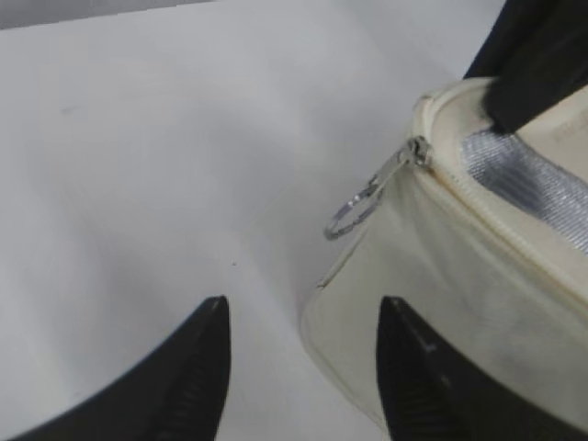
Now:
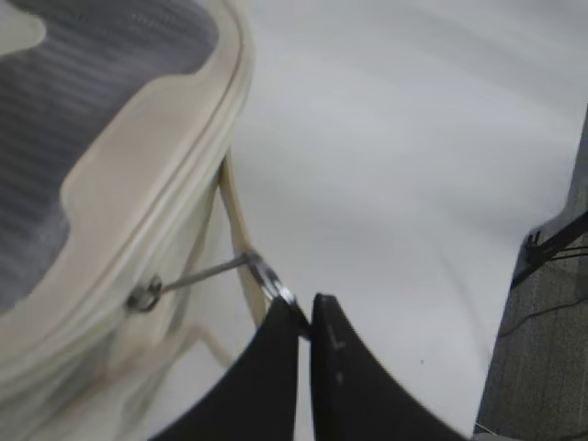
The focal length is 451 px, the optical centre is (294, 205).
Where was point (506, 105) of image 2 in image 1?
out of view
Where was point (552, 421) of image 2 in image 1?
out of view
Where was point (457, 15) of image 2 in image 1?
out of view
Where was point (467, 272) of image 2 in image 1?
out of view
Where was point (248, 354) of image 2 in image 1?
on the gripper
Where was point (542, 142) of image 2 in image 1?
out of view
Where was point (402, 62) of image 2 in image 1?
out of view
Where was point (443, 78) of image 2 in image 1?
out of view
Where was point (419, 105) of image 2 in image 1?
out of view
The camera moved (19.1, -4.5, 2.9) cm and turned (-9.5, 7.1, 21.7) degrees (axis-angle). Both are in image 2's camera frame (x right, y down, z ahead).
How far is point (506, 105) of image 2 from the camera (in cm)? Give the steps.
Same point in image 1: out of view, so can't triangulate
Depth by eye ~ 41.0 cm
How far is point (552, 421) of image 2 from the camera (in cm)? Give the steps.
Same point in image 1: out of view, so can't triangulate
Depth by eye ~ 102.5 cm
